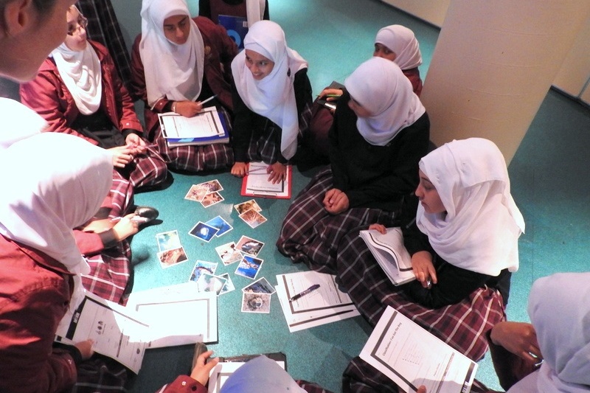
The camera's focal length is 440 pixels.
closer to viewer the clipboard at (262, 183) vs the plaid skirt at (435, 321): the plaid skirt
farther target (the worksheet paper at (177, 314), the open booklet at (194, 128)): the open booklet
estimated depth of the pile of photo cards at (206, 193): 6 feet
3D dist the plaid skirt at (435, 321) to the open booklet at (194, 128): 4 feet
